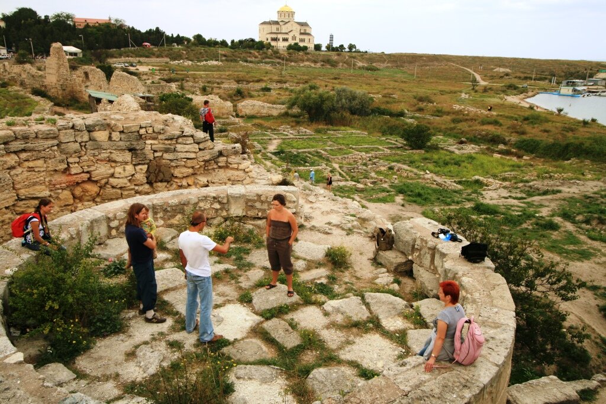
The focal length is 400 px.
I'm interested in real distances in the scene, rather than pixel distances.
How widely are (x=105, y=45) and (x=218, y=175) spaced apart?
78194 mm

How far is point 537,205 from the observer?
15.6 metres

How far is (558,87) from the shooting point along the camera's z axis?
7662 cm

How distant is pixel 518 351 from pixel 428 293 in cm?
206

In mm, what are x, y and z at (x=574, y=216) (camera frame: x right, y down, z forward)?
(9615, 524, 14344)

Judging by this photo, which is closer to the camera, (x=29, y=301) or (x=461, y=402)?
(x=461, y=402)

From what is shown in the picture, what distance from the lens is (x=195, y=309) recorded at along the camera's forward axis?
15.2ft

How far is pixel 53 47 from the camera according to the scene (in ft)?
96.2

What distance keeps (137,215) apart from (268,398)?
242cm

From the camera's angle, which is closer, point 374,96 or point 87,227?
point 87,227

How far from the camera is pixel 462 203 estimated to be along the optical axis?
15836 millimetres

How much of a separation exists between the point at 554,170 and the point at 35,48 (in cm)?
6847

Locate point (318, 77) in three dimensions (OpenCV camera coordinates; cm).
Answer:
(243, -2011, 6519)

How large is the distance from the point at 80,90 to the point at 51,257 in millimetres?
30182

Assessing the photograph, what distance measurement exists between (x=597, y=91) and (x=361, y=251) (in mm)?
81743

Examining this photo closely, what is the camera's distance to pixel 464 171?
69.4 ft

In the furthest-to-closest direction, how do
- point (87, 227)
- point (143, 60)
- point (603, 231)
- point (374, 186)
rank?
1. point (143, 60)
2. point (374, 186)
3. point (603, 231)
4. point (87, 227)

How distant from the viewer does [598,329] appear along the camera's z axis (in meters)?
7.96

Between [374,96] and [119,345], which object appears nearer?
[119,345]

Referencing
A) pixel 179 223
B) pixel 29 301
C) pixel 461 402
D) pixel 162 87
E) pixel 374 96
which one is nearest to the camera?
pixel 461 402

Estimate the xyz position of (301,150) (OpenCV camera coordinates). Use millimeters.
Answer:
(-84, -2916, 22922)

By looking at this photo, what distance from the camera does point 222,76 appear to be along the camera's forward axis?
5356 cm

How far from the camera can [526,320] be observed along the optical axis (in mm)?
6734
